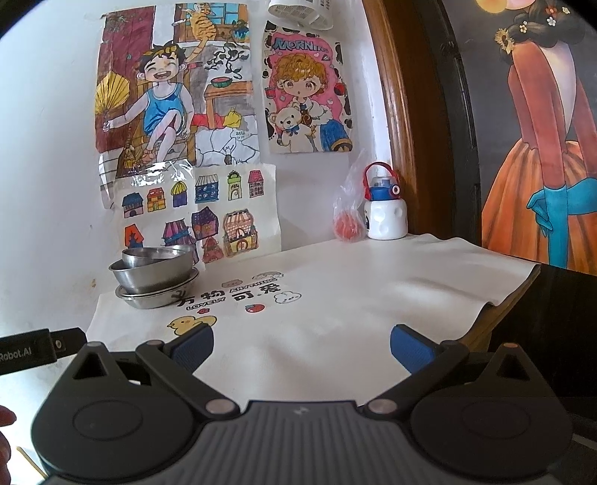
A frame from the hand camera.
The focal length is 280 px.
Question: Depth of point [330, 141] from the viewer in metres?
Answer: Roughly 0.696 meters

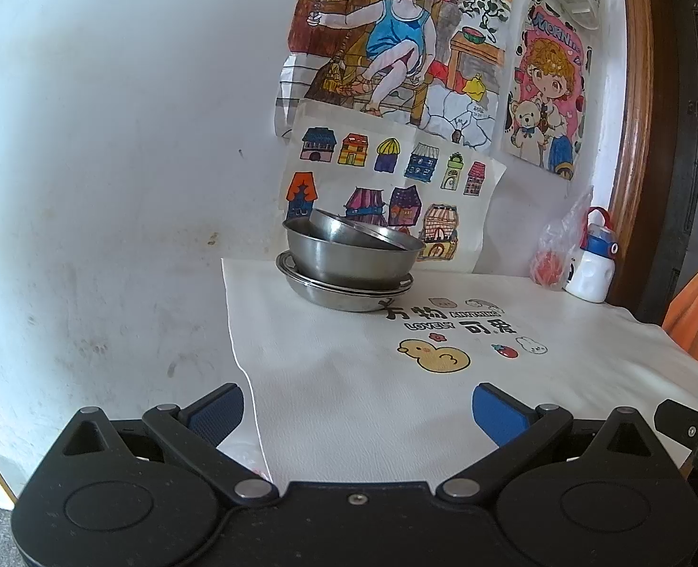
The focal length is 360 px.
Question: Depth of point [74, 358] from the viewer in metres?
Answer: Roughly 0.435 meters

